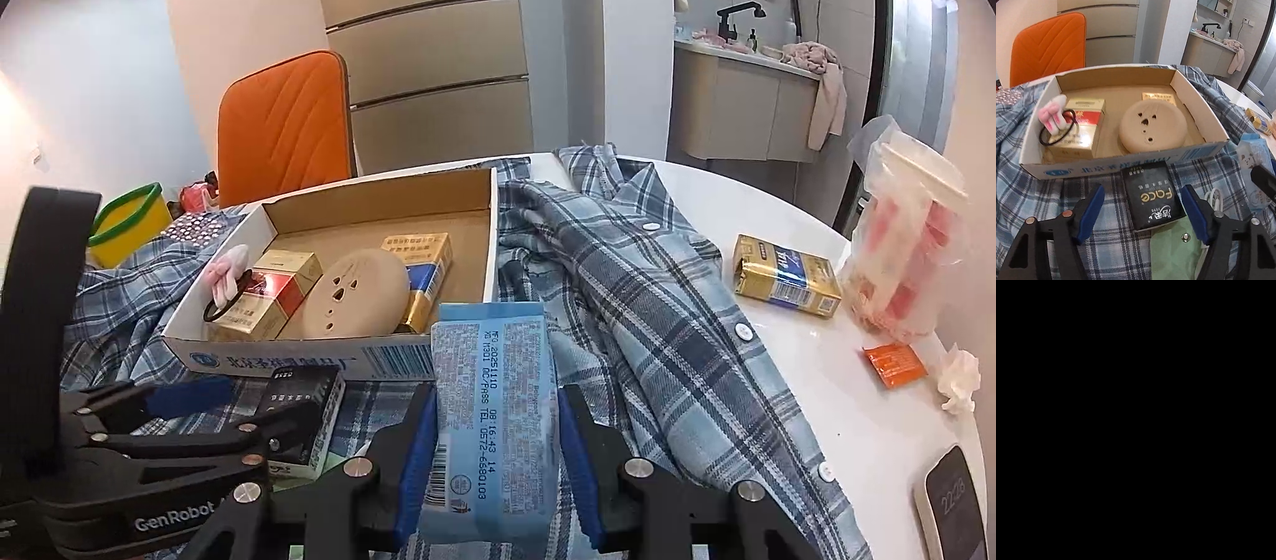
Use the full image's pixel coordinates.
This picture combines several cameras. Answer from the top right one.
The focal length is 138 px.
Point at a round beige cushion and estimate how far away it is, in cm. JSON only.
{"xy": [1153, 125], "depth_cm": 16.1}
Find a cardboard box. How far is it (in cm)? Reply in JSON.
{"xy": [1200, 106], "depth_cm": 19.3}
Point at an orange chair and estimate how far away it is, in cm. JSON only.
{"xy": [1050, 47], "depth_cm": 26.1}
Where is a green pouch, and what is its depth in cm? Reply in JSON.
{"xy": [1173, 252], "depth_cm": 10.2}
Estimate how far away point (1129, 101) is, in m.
0.221
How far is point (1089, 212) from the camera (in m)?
0.078
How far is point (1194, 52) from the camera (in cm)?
100.5
